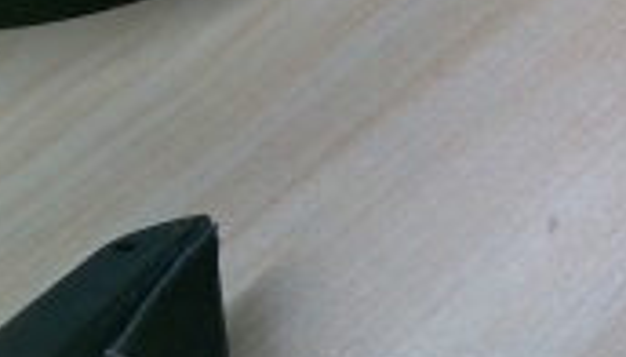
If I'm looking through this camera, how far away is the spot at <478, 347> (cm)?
10.0 cm
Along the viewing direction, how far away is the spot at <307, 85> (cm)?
12.5 cm
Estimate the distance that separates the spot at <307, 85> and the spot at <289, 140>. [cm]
1.0 cm
